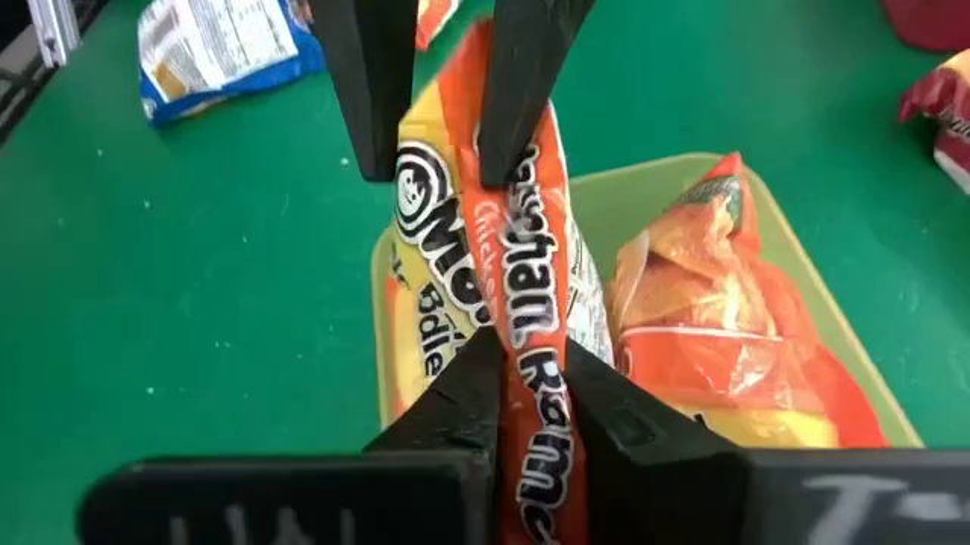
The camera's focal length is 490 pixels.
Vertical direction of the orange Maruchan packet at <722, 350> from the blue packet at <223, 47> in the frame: down
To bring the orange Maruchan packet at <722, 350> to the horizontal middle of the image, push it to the left.
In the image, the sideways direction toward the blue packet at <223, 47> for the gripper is left.
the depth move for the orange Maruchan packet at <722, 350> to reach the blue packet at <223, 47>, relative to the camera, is farther
